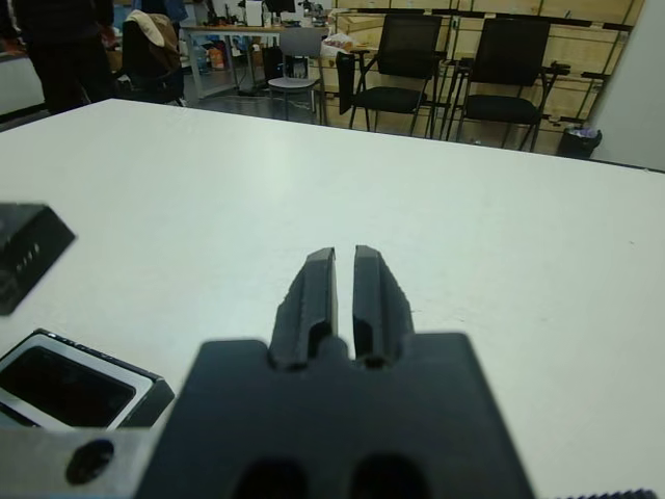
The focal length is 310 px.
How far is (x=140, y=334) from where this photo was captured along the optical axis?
227mm

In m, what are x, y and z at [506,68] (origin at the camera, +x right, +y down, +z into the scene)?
(1.075, -1.306, 2.008)

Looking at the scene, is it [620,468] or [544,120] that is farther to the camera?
[544,120]

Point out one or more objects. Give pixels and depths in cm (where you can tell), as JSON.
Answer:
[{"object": "box", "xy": [62, 389], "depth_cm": 17.1}, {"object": "person", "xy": [58, 52]}]

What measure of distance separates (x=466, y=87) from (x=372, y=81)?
28.86 inches

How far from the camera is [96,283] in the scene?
0.267m

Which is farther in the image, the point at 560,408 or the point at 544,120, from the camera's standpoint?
the point at 544,120

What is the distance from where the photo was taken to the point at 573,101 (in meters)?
2.103

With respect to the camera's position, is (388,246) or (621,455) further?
(388,246)

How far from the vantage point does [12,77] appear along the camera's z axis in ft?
9.127

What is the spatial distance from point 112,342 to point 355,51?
2677mm

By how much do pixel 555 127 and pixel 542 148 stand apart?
158 mm

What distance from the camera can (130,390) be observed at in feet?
0.562

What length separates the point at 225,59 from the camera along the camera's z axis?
3712 mm

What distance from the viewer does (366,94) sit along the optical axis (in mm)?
2140

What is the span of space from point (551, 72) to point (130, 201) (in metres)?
2.606

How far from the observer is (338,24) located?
268.2 centimetres

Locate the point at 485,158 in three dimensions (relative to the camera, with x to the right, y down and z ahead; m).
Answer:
(0.223, -0.169, 0.480)
